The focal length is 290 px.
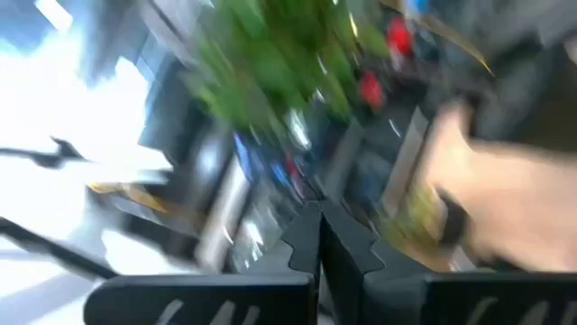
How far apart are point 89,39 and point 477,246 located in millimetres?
2799

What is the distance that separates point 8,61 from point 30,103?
13.34 inches

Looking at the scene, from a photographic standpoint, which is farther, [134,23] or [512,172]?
[134,23]

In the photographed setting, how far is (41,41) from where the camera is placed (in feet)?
7.284

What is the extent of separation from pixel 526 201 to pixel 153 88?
2529 mm

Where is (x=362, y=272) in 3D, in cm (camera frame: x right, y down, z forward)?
(1.4, 2.2, 5.9)

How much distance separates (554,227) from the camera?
303 millimetres

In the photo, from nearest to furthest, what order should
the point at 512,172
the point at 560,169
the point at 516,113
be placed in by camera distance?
the point at 516,113 < the point at 560,169 < the point at 512,172

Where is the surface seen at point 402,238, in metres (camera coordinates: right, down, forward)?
(0.169, 0.118, 0.455)

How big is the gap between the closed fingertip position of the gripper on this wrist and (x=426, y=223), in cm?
39.6

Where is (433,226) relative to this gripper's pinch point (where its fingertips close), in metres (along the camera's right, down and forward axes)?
(0.197, 0.076, 0.326)

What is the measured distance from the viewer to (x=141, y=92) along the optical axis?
7.784 feet

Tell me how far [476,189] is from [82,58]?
2.806 metres

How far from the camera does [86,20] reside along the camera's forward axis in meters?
2.178

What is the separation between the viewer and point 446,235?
0.423 meters

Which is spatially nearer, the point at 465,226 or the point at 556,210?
the point at 556,210

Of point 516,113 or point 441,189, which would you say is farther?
point 441,189

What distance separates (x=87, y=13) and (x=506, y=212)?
2807 mm

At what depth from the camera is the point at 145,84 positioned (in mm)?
2345

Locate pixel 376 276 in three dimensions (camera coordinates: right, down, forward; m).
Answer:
(0.016, 0.022, 0.056)

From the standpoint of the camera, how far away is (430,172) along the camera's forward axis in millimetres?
693

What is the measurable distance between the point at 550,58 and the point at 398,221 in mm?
291

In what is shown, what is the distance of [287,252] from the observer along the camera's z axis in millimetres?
67

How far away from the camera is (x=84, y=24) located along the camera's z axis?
2.192 metres

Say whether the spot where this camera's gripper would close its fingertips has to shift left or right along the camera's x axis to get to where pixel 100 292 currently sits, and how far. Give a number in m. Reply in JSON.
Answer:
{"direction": "left", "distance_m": 0.034}

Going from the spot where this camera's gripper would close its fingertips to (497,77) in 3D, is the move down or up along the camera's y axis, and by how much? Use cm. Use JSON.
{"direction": "up", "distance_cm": 12.8}

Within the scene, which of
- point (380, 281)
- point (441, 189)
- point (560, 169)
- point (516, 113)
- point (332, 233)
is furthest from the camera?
point (441, 189)
